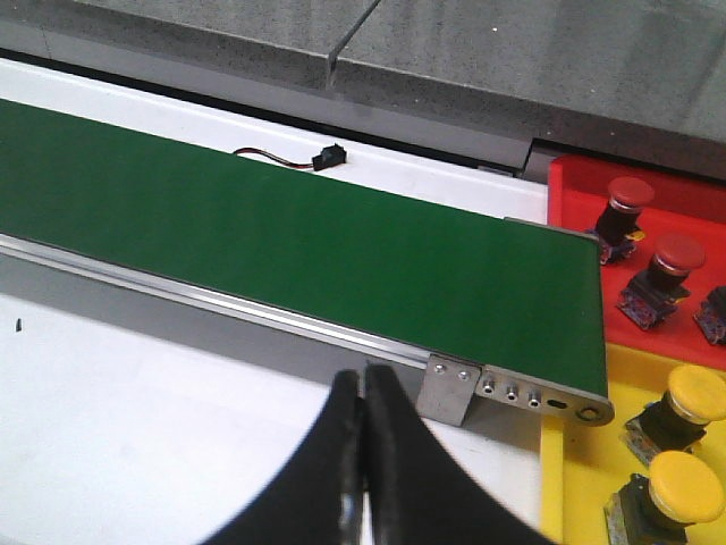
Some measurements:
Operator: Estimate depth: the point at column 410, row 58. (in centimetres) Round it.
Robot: approximately 60 cm
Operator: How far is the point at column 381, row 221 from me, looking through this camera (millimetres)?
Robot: approximately 436 mm
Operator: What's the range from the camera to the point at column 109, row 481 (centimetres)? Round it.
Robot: approximately 35 cm
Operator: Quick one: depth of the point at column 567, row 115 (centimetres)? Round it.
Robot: approximately 55 cm
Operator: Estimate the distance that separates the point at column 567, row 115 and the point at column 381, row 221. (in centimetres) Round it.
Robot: approximately 25 cm
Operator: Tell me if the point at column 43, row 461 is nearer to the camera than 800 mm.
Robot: yes
